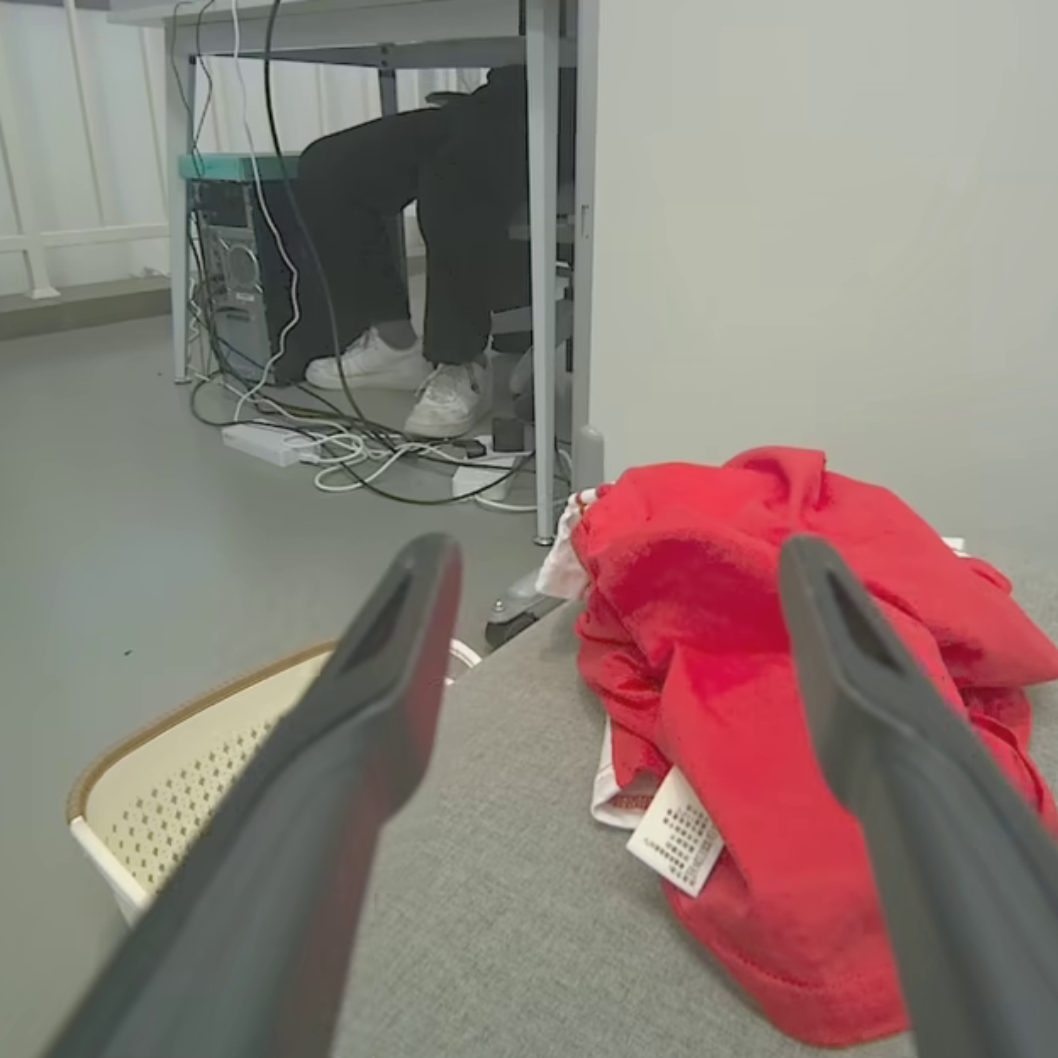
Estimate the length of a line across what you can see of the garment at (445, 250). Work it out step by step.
Physical span ~ 50.9 cm
Endpoints: (402, 114), (479, 356)
Apparent span = sqrt((479 - 402)**2 + (356 - 114)**2) = 254 px
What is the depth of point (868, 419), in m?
0.84
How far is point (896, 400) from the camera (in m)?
0.81
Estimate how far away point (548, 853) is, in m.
0.28
